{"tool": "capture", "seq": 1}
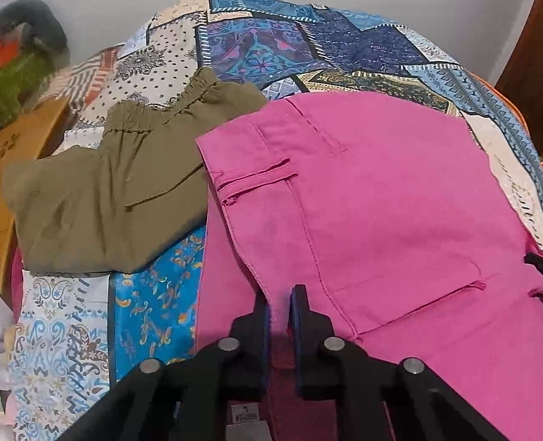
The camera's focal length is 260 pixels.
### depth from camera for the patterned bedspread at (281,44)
From the lens, the patterned bedspread at (281,44) is about 37.8 centimeters away.

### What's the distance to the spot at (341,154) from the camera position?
Seen from the camera, the spot at (341,154) lies at a depth of 15.9 centimeters.

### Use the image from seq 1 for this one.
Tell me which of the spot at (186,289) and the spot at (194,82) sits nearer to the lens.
From the camera's viewpoint, the closer of the spot at (186,289) and the spot at (194,82) is the spot at (186,289).

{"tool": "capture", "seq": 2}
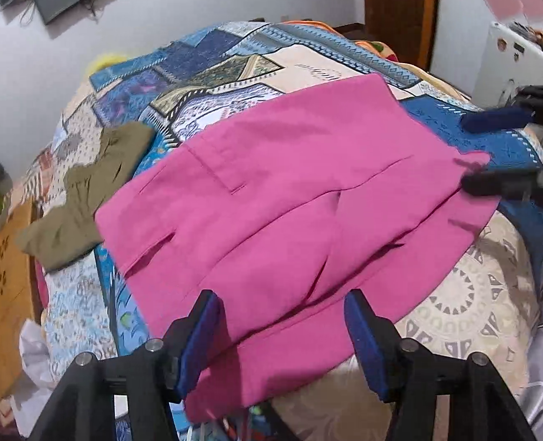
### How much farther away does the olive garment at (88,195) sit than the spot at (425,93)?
The depth of the olive garment at (88,195) minus the depth of the spot at (425,93) comes out to 6.0 centimeters.

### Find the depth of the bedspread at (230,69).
The depth of the bedspread at (230,69) is 42.3 centimeters.

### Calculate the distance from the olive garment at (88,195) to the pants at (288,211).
The straight-line distance between the olive garment at (88,195) and the pants at (288,211) is 44.7 centimeters.

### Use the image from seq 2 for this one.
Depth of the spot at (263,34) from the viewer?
The distance from the camera to the spot at (263,34) is 52.0 centimeters.

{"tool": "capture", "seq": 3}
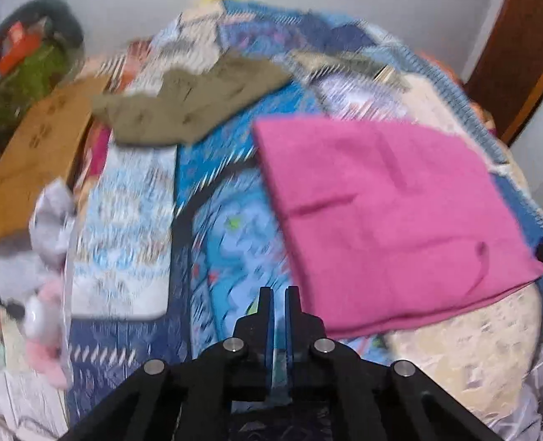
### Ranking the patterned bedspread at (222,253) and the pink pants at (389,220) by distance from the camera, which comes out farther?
Comparing the pink pants at (389,220) and the patterned bedspread at (222,253), the more distant object is the patterned bedspread.

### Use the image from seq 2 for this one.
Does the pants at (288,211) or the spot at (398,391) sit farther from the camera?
Seen from the camera, of the pants at (288,211) and the spot at (398,391) the further one is the pants at (288,211).

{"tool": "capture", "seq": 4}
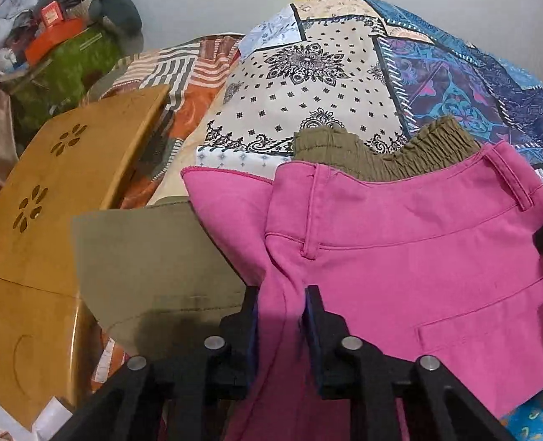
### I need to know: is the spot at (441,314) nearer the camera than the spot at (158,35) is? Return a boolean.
true

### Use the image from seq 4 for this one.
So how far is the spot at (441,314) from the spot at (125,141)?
Taking depth into account, the spot at (441,314) and the spot at (125,141) are 35.1 centimeters apart.

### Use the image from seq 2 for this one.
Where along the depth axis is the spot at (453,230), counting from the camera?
Relative to the camera, the spot at (453,230) sits at a depth of 13.4 centimeters.

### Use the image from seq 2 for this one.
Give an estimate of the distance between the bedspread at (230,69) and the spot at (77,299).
In the real scene, the bedspread at (230,69) and the spot at (77,299) are separated by 46.3 centimeters, point to point.

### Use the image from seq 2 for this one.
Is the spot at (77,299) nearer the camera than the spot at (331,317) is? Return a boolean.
false

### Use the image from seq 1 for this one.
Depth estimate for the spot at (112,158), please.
Along the camera's viewing axis, the spot at (112,158) is 25.8 centimeters out.

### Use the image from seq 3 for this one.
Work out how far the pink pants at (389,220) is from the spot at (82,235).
The spot at (82,235) lies at a distance from the pink pants at (389,220) of about 30.9 centimeters.

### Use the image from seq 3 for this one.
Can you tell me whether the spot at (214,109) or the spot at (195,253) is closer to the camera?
Looking at the spot at (214,109) and the spot at (195,253), the camera sits closer to the spot at (195,253).

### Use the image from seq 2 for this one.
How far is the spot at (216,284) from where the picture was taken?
The distance between the lens and the spot at (216,284) is 13.1 centimeters.

